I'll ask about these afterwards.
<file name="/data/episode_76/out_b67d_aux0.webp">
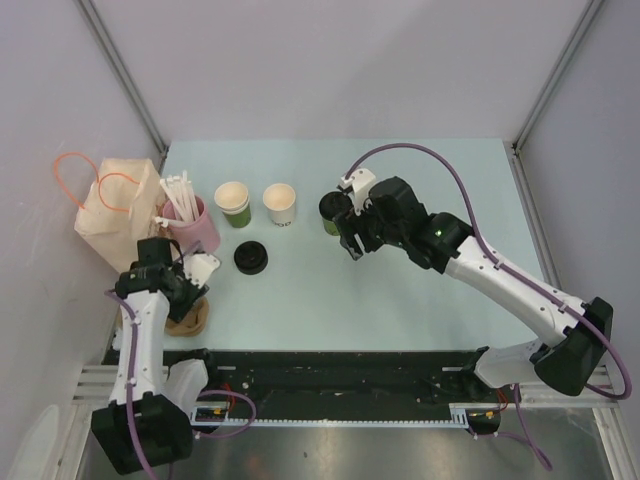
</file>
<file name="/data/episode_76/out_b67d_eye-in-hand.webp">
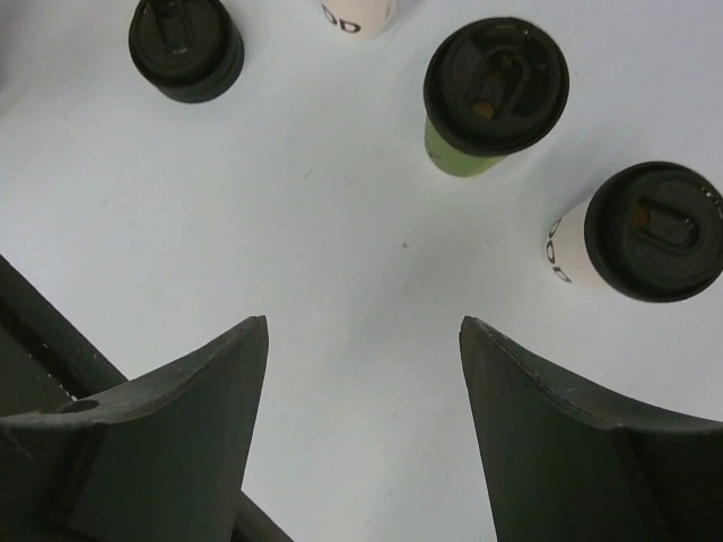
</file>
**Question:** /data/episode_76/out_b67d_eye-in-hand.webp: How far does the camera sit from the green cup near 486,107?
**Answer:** About 10.6 inches from the camera.

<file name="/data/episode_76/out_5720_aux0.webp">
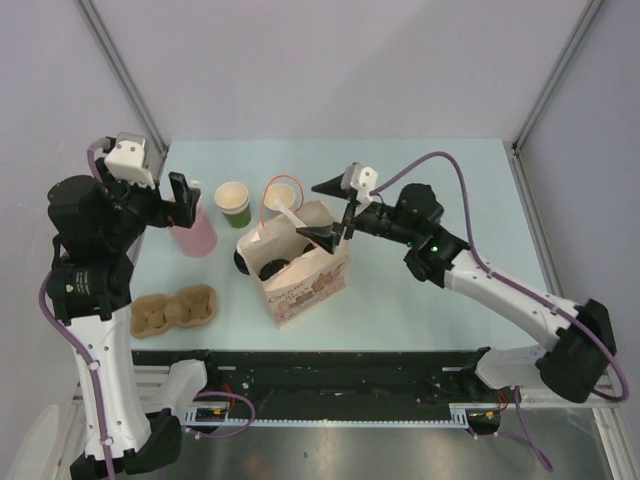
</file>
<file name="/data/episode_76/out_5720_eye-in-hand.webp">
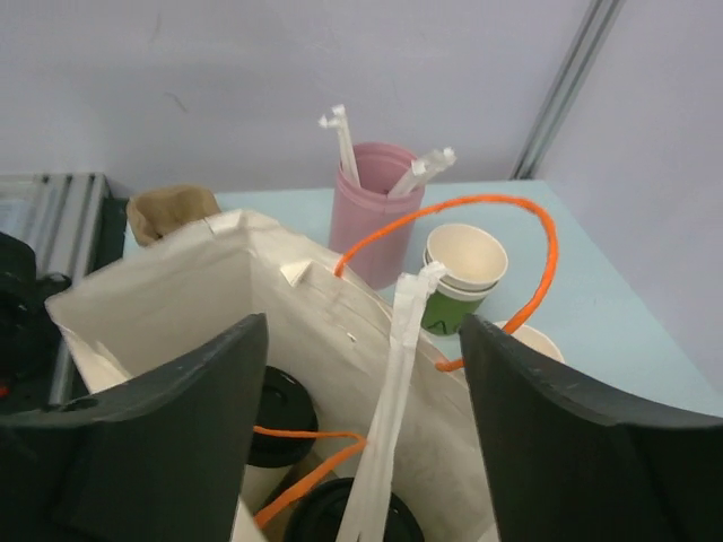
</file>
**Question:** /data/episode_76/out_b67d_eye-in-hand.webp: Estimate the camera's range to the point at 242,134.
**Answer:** Approximately 15.3 inches.

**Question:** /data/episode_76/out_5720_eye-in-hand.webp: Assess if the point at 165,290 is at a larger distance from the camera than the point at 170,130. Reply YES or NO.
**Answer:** NO.

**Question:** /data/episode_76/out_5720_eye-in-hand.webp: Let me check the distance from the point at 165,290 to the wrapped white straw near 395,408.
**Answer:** It comes to 5.6 inches.

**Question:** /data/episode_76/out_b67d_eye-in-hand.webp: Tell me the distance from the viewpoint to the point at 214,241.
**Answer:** Approximately 15.2 inches.

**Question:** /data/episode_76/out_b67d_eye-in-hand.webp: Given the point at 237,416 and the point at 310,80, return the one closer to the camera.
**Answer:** The nearer one is the point at 237,416.

